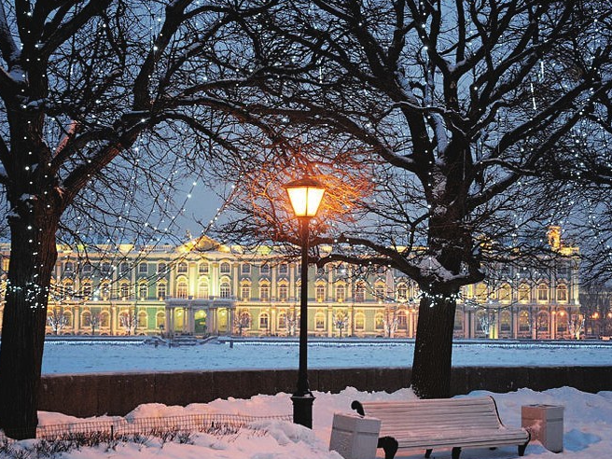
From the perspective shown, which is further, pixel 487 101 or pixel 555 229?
pixel 555 229

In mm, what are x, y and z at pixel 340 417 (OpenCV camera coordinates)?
(370, 2042, 10137)

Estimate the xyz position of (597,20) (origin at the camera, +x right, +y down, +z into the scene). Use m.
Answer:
(4.39, -3.15, 14.09)

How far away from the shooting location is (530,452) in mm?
11326

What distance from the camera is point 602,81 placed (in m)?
15.5

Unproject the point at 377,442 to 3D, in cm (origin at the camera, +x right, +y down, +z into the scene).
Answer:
(77, 230, 1005)

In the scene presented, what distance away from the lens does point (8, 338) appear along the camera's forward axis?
10.3 metres

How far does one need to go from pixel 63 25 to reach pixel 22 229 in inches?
91.0

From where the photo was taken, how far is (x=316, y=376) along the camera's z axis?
1538 centimetres

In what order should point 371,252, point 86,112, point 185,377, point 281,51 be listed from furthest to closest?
point 371,252 → point 185,377 → point 281,51 → point 86,112

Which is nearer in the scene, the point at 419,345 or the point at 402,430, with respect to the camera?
the point at 402,430

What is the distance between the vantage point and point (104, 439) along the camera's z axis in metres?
9.33

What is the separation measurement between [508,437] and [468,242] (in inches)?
138

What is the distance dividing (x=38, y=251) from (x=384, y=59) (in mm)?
6421

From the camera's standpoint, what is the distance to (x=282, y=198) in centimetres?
1371

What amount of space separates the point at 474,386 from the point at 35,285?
360 inches

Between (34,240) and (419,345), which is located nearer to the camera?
(34,240)

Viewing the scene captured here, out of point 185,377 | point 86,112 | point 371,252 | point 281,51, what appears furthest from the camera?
point 371,252

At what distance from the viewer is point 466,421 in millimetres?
11161

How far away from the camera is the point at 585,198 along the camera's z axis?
58.6 ft

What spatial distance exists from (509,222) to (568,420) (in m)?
3.13

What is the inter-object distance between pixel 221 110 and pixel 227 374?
466 centimetres

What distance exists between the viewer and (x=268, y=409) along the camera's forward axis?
510 inches
